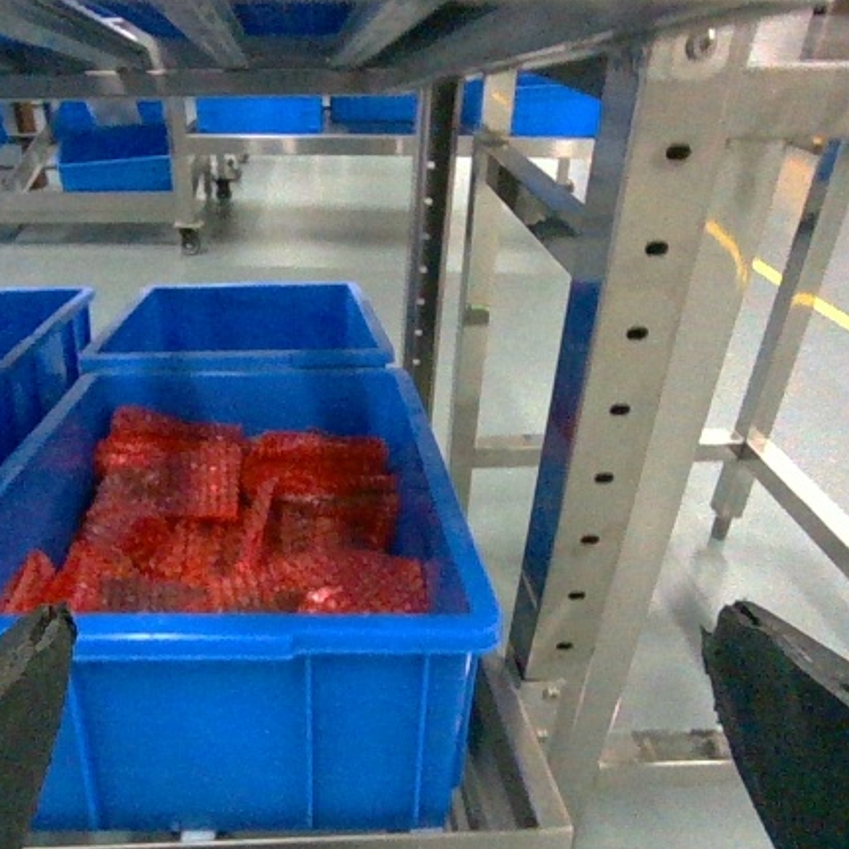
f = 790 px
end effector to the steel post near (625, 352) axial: 34 centimetres
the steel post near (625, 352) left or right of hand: right
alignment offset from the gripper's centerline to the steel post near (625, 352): right 16 centimetres; down 11 centimetres
